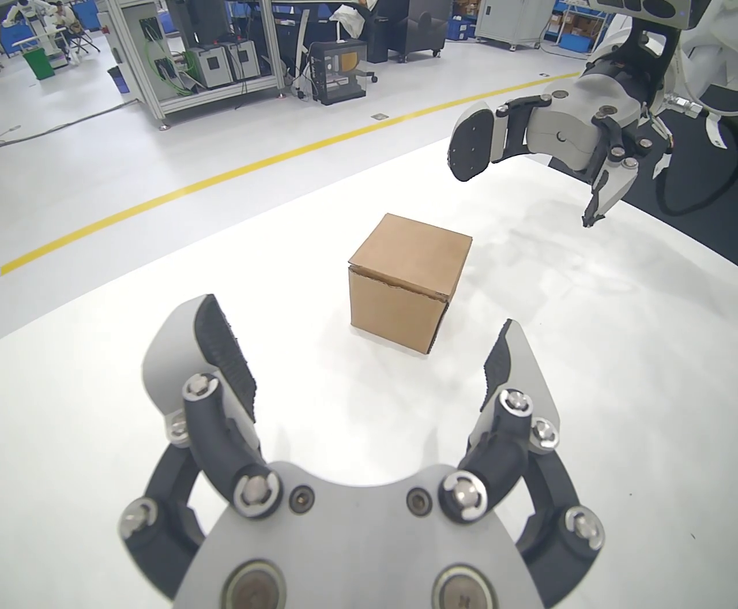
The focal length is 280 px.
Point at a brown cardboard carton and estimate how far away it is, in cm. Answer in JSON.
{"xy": [406, 269], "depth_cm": 21.0}
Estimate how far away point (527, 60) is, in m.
3.739
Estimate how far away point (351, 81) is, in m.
2.490
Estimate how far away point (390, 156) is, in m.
1.841
